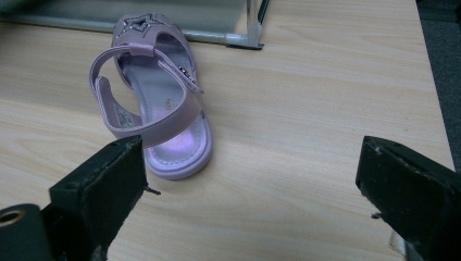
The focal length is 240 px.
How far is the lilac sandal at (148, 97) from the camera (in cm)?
15.4
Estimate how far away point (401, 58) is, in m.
0.23
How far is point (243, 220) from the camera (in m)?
0.16
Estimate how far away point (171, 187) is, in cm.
17.5
